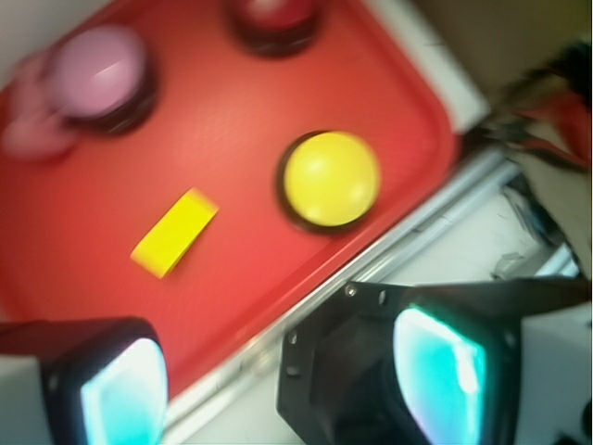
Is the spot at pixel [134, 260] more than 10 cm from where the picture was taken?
Yes.

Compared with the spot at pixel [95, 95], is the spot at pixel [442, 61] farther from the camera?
Yes.

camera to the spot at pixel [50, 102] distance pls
Roughly 24.1 cm.

